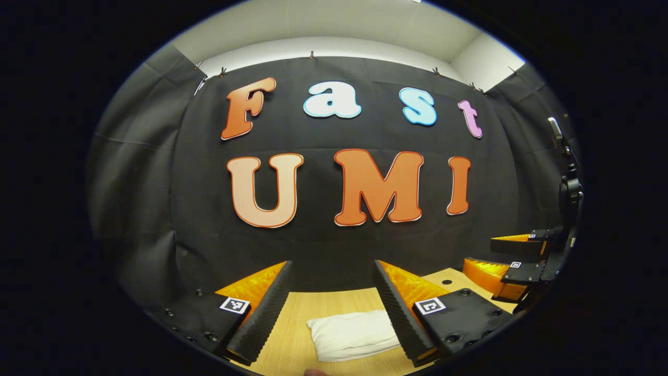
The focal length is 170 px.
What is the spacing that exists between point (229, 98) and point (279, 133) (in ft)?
1.106

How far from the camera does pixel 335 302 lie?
0.560 m

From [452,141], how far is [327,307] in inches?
39.59

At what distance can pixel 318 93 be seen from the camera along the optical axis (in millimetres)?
550

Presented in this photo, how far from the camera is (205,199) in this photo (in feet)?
1.730

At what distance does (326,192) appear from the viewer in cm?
58.5

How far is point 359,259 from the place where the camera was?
61.1 centimetres

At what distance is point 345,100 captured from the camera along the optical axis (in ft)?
1.836

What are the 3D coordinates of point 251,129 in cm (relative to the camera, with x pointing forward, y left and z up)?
(53.9, 31.2, 26.4)

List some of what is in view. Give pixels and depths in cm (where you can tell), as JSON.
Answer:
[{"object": "pale wooden worktop", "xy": [291, 313], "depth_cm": 47.1}, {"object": "white trousers", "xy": [355, 333]}]

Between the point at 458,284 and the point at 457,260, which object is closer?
the point at 458,284

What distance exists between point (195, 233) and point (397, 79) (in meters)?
1.195

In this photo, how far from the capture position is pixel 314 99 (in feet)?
1.800

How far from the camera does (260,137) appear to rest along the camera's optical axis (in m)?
0.546

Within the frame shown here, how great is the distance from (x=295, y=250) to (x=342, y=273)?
22.2cm

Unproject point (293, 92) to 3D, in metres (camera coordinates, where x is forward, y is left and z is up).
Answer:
(0.553, 0.164, 0.455)
